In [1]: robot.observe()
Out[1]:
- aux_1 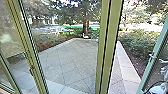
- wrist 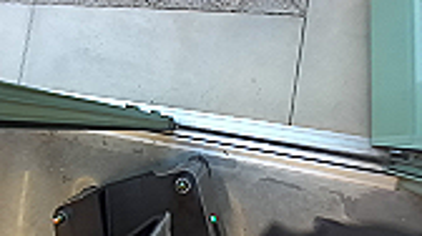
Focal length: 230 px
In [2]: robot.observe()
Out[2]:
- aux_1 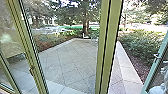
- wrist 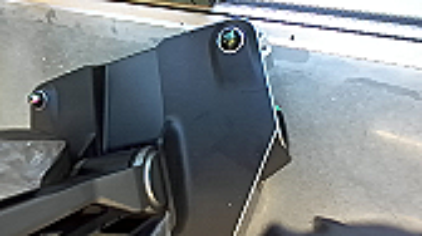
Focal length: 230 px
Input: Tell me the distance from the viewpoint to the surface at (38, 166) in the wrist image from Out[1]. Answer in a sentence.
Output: The distance between the lens and the surface at (38, 166) in the wrist image from Out[1] is 120.9 cm.
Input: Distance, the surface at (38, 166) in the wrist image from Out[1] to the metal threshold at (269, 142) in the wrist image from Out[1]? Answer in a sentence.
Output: The segment joining the surface at (38, 166) in the wrist image from Out[1] and the metal threshold at (269, 142) in the wrist image from Out[1] has a length of 120.9 cm.
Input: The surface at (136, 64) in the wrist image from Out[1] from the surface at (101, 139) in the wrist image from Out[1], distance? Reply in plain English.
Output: Straight-line distance, the surface at (136, 64) in the wrist image from Out[1] to the surface at (101, 139) in the wrist image from Out[1]: 42.7 cm.
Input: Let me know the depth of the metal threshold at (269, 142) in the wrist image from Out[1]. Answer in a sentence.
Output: Along the camera's viewing axis, the metal threshold at (269, 142) in the wrist image from Out[1] is 100.7 cm out.
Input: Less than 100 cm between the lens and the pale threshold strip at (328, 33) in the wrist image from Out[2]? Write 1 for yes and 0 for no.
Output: 1
